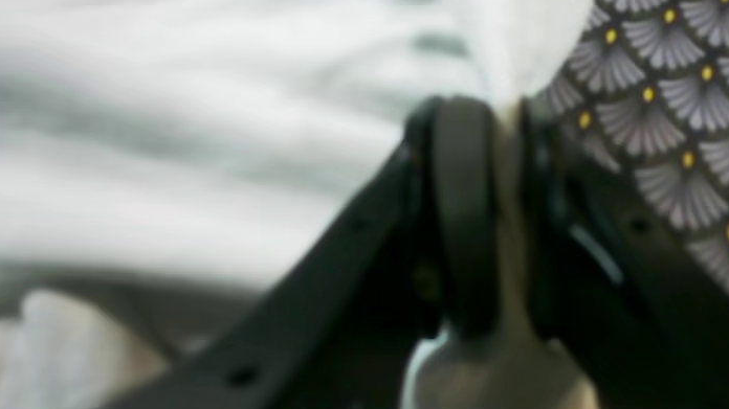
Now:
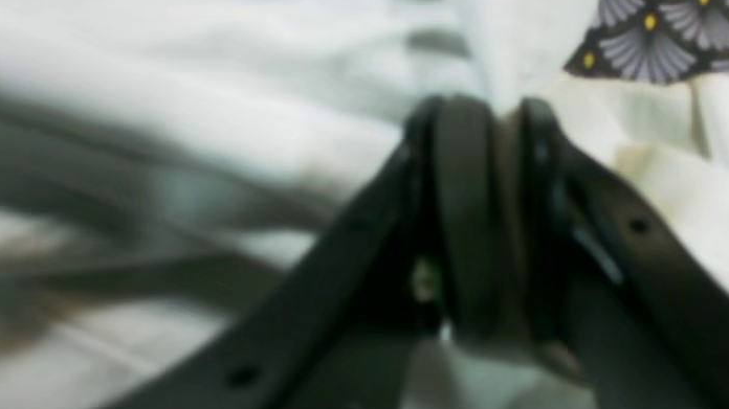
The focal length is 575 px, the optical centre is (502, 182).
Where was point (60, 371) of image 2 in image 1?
out of view
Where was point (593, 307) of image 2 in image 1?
on the gripper
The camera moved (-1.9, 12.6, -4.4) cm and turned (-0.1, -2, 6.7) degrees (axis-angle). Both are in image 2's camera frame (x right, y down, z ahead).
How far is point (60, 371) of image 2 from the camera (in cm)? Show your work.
Same point in image 1: out of view, so can't triangulate
Depth by eye ≈ 14.5 cm
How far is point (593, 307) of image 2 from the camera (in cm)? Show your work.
Same point in image 1: it moves with the camera, so can't triangulate
Depth by eye ≈ 8.4 cm
